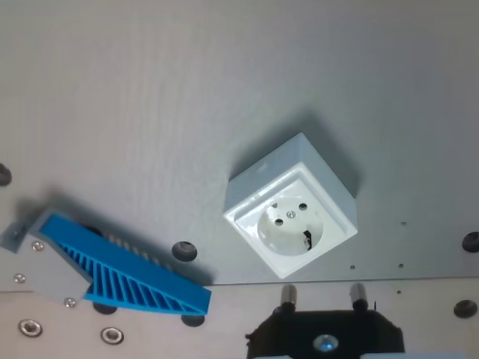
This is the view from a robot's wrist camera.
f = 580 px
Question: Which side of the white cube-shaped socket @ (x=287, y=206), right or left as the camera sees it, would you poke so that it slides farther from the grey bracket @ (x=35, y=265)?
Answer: left

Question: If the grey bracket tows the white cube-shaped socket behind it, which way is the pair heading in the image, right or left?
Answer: left

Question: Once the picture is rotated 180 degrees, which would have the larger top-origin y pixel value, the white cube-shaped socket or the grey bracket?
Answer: the white cube-shaped socket

